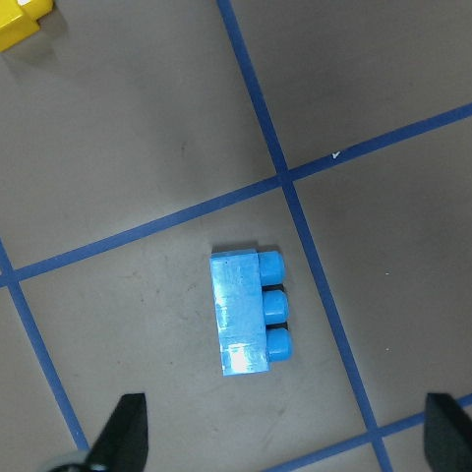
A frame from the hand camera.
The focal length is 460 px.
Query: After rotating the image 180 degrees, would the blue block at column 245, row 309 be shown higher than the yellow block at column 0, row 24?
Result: yes
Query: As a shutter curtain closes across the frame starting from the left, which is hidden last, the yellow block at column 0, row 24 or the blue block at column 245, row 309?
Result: the blue block
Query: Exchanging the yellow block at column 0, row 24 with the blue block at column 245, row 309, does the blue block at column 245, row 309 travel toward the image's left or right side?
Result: left
